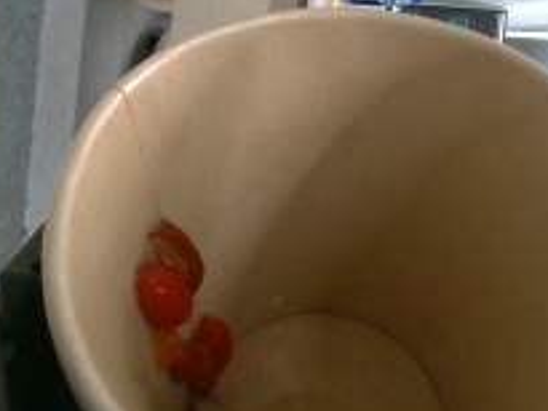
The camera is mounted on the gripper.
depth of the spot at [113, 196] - 8.4 centimeters
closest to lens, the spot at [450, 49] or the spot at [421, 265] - the spot at [450, 49]
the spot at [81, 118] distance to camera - 171.7 centimeters
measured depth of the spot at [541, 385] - 8.9 centimeters
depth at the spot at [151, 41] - 210.7 centimeters
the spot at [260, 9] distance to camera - 144.5 centimeters
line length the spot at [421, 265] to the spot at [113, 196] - 7.5 centimeters
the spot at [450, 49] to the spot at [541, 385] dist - 5.5 centimeters
